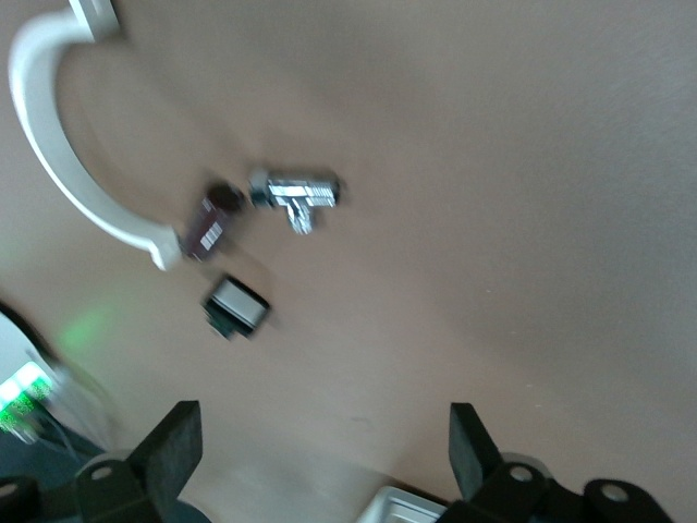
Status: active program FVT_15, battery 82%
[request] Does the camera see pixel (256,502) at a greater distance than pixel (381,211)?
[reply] yes
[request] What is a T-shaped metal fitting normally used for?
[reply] Joining pipes or hoses
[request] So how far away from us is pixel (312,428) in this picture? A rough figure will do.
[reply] roughly 47cm
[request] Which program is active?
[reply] The active program is FVT_15.
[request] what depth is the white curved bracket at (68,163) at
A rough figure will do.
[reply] roughly 33cm
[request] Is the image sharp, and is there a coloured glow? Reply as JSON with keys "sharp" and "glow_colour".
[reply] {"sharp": false, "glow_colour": "green"}
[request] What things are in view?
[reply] A white curved piece, a shiny metal fitting, a small dark bottle-like item, a small black and grey block-like object, a partly visible item lit green, a pale tray-like item at the bottom edge and the black gripper fingers.
